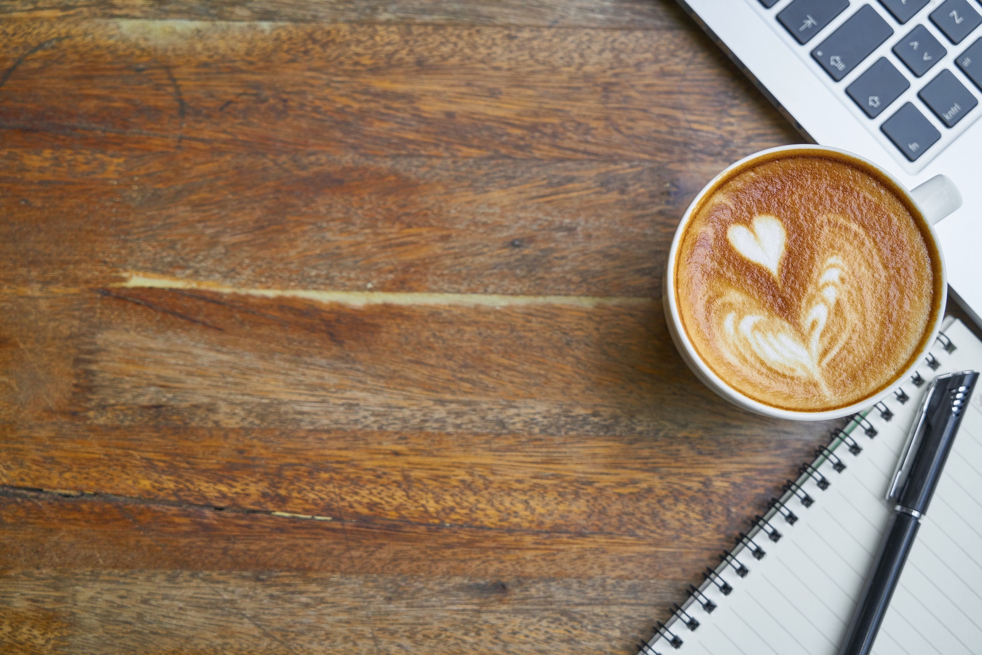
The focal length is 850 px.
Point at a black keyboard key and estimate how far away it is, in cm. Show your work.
Position in the image: (851, 42)
Endpoints: (822, 67), (881, 18)
Apparent size = sqrt((881 - 822)^2 + (67 - 18)^2) = 77 px
Real size: about 2.6 cm
Distance = focal length * real size / apparent size = 850 * 2.6 / 77 = 28.7 cm
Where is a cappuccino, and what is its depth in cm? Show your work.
Position in the image: (806, 281)
Endpoints: (678, 242), (936, 318)
Apparent size = sqrt((936 - 678)^2 + (318 - 242)^2) = 269 px
Real size: about 8.6 cm
Distance = focal length * real size / apparent size = 850 * 8.6 / 269 = 27.2 cm
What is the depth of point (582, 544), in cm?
30.1
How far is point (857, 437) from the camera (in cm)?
29.7
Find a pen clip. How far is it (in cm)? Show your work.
Position in the image: (910, 446)
Endpoints: (891, 500), (936, 378)
Apparent size = sqrt((936 - 891)^2 + (500 - 378)^2) = 130 px
Real size: about 4.5 cm
Distance = focal length * real size / apparent size = 850 * 4.5 / 130 = 29.4 cm
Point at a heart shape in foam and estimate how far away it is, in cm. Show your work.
Position in the image: (760, 242)
Endpoints: (731, 225), (783, 254)
Apparent size = sqrt((783 - 731)^2 + (254 - 225)^2) = 60 px
Real size: about 1.9 cm
Distance = focal length * real size / apparent size = 850 * 1.9 / 60 = 26.9 cm
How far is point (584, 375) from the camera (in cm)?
30.3
